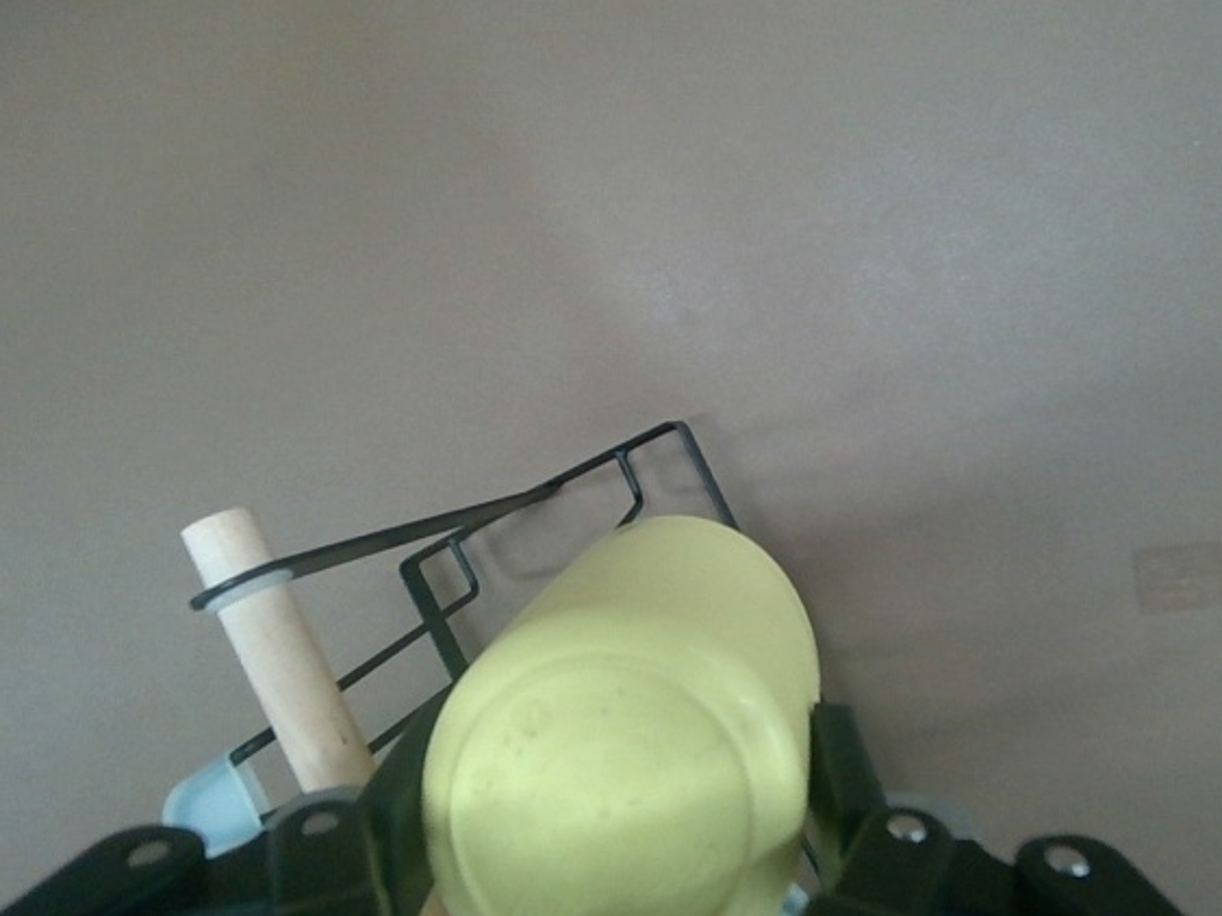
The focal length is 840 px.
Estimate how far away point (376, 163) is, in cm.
34.4
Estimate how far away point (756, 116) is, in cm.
31.6
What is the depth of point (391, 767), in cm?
12.7
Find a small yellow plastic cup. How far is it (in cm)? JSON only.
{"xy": [619, 756], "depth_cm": 12.1}
